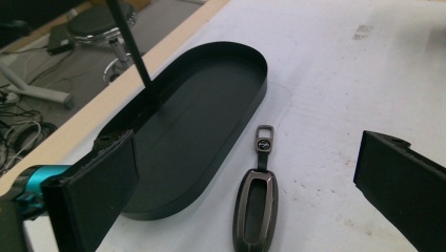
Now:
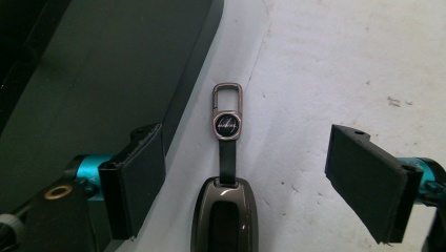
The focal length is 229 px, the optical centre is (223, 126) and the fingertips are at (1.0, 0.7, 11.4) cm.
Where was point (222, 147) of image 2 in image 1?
[260, 155]
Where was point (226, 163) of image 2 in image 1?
[261, 162]
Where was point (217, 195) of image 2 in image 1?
[255, 175]
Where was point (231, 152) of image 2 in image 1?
[265, 158]
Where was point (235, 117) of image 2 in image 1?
[268, 141]
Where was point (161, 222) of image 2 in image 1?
[216, 195]
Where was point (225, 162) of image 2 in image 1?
[261, 162]
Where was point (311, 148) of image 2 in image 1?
[314, 164]
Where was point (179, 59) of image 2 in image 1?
[239, 112]
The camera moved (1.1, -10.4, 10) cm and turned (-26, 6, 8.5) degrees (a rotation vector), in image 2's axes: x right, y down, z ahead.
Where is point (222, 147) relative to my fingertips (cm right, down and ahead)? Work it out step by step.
Match in image 1: (260, 155)
Lens distortion: small
With the camera's turn undone = (260, 155) rotated by (26, -6, -8.5) degrees = (233, 44)
Disparity in y = 44 - 147 = -103 px
Pixels from centre = 44 - 126 = -82 px
Depth = (focal length * move down - pixels from centre * move ahead) / disparity = (229 * (-10.4) - (-82) * 10) / (-103) = (-2381.6 - (-820)) / (-103) = -1561.6 / (-103) = 15.2 cm
Right of the camera = (x - centre x) * depth / focal length = (222 - 223) * 15.2 / 229 = -0.1 cm
Down from the camera = (y - centre y) * depth / focal length = (147 - 126) * 15.2 / 229 = 1.4 cm
From the fingertips = (right, down, depth) - fingertips = (-0.1, 1.4, 15.2) - (1.0, 0.7, 11.4) = (-1.1, 0.7, 3.8) cm
Between the fingers? no
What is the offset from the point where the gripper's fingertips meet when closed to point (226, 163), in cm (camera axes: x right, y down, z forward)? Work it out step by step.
Match in image 1: (261, 162)
Lens distortion: small
With the camera's turn undone = (261, 162) rotated by (26, -6, -8.5) degrees = (234, 52)
Disparity in y = 52 - 163 = -111 px
Pixels from centre = 52 - 126 = -74 px
Depth = (focal length * move down - pixels from centre * move ahead) / disparity = (229 * (-10.4) - (-74) * 10) / (-111) = (-2381.6 - (-740)) / (-111) = -1641.6 / (-111) = 14.8 cm
Right of the camera = (x - centre x) * depth / focal length = (226 - 223) * 14.8 / 229 = 0.2 cm
Down from the camera = (y - centre y) * depth / focal length = (163 - 126) * 14.8 / 229 = 2.4 cm
From the fingertips = (right, down, depth) - fingertips = (0.2, 2.4, 14.8) - (1.0, 0.7, 11.4) = (-0.8, 1.7, 3.4) cm
Between the fingers? no
